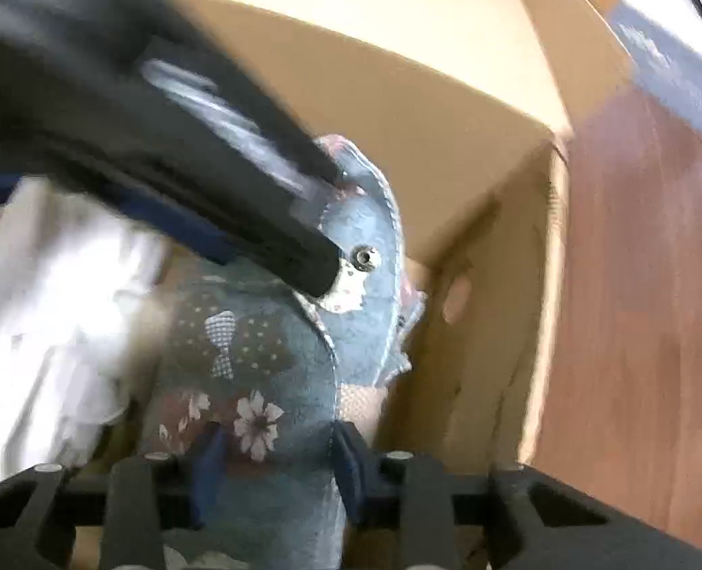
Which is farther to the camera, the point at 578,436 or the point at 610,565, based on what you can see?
the point at 578,436

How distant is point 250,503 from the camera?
0.11m

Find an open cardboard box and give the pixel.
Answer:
[488,101]

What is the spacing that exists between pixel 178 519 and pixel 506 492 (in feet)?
0.19

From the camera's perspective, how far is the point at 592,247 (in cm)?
52.3

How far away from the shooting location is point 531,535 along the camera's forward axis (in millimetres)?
65

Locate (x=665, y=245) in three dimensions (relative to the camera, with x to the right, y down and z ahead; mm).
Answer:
(422, -57, 571)

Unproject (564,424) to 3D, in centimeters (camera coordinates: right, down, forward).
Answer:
(20.3, 12.5, 42.4)

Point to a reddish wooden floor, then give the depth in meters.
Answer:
[682, 311], 0.537 meters

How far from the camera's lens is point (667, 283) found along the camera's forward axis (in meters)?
0.55

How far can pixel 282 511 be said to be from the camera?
112mm

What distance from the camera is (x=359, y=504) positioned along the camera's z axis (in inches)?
3.52

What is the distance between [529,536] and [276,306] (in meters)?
0.09

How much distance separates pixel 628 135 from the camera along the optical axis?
0.64m

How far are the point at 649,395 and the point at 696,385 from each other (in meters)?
0.11

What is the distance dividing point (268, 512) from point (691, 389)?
0.59 metres

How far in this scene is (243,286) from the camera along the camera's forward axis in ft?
0.44

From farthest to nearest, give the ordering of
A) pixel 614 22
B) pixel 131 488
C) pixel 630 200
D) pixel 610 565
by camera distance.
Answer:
1. pixel 614 22
2. pixel 630 200
3. pixel 131 488
4. pixel 610 565

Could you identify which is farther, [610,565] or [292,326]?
[292,326]
